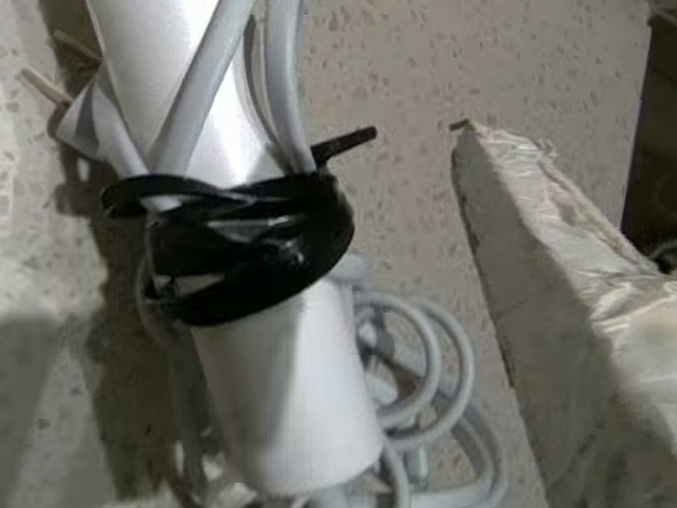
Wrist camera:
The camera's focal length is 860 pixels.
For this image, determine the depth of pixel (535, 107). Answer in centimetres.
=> approx. 31.9 cm
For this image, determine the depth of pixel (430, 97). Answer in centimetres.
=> approx. 28.1 cm
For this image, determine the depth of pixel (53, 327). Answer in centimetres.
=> approx. 19.7 cm
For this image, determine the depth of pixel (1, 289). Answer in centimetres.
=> approx. 18.6 cm
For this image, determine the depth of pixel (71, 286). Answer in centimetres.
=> approx. 19.9 cm
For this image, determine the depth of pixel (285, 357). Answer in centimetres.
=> approx. 17.3 cm
